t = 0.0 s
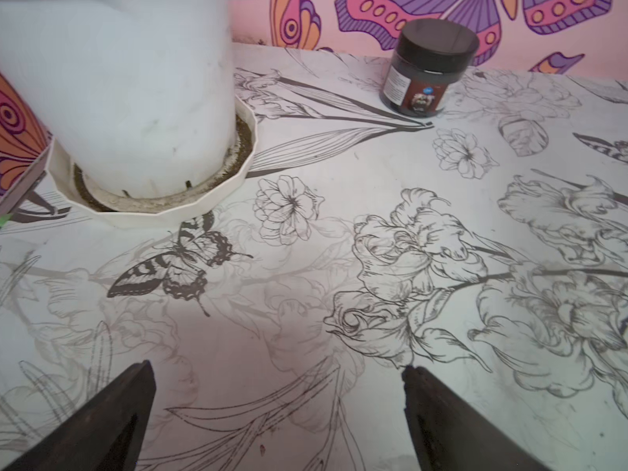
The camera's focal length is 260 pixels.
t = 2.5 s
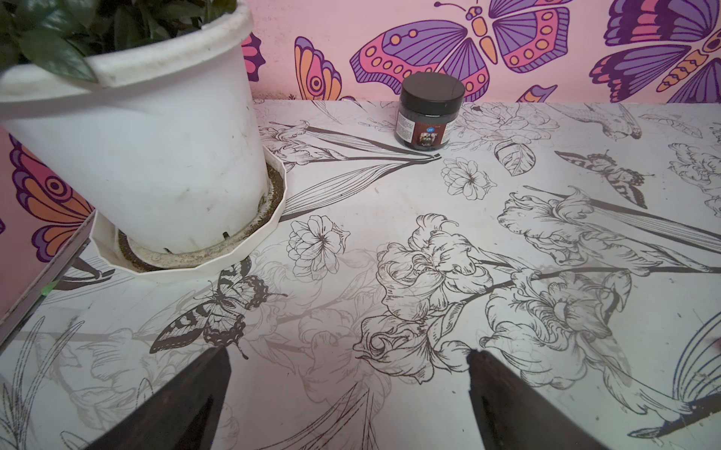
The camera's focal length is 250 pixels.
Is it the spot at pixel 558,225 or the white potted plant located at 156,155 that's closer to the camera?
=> the white potted plant located at 156,155
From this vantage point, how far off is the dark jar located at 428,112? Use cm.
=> ~27.3 cm
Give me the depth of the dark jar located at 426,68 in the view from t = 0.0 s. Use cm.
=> ~25.4 cm
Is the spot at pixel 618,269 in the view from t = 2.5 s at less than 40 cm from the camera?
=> yes
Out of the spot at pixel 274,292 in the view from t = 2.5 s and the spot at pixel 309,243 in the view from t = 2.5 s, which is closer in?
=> the spot at pixel 274,292 in the view from t = 2.5 s
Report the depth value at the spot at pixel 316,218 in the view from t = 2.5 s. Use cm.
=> ~24.3 cm
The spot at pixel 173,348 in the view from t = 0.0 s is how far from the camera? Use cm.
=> ~14.2 cm
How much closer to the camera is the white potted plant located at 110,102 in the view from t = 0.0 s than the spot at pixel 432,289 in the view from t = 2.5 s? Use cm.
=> 7.2 cm
